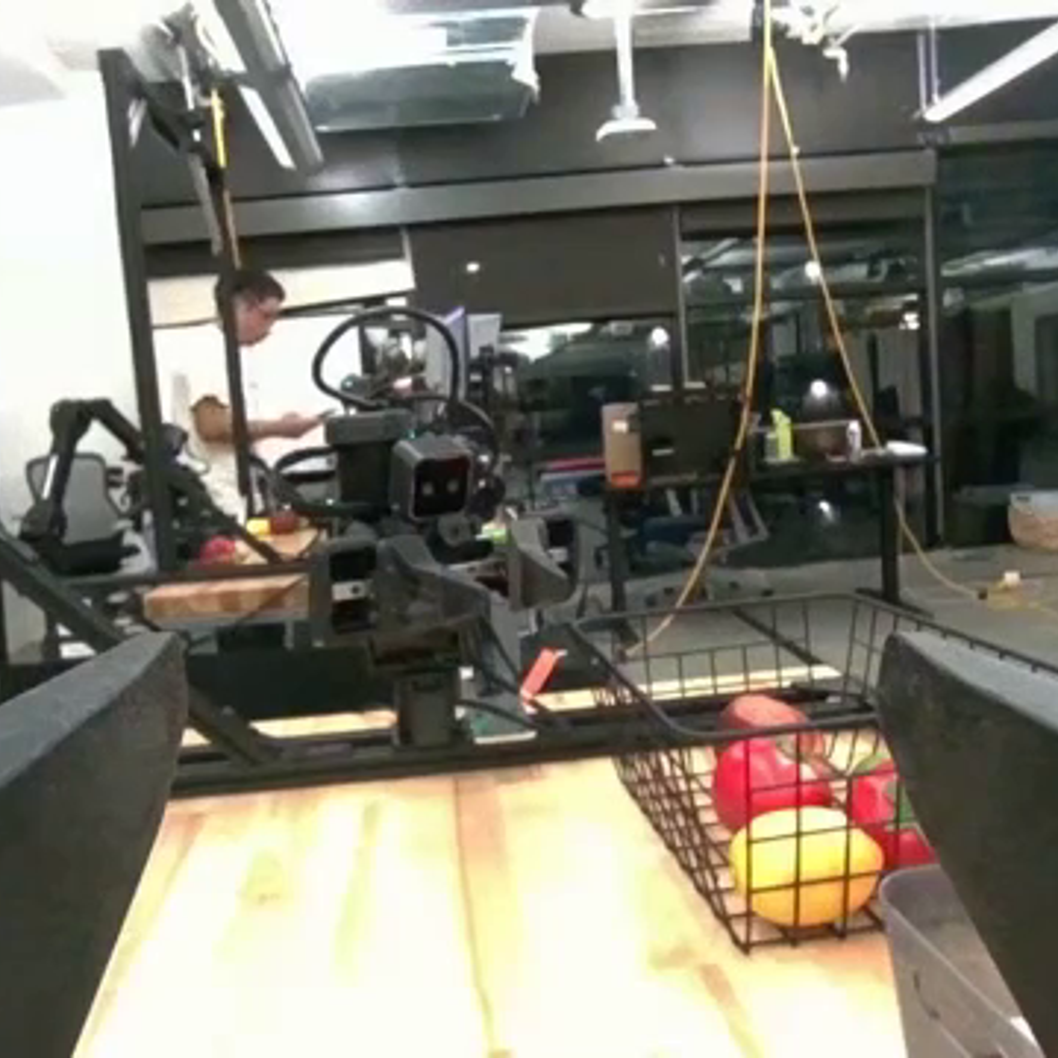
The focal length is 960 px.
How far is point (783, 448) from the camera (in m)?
4.223
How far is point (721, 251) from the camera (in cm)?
466.9
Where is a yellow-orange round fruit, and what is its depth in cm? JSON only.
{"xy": [806, 856], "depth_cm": 48.7}
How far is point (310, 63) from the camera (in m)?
3.696
